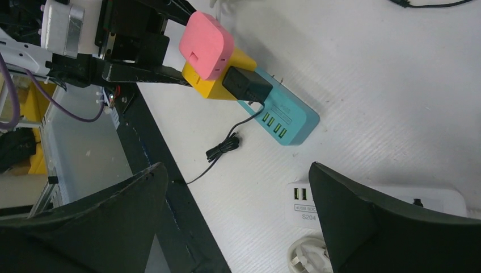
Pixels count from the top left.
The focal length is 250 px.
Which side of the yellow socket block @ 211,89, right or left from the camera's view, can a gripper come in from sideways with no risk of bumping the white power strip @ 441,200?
Left

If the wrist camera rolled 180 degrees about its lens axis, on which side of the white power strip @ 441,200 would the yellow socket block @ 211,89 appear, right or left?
Right

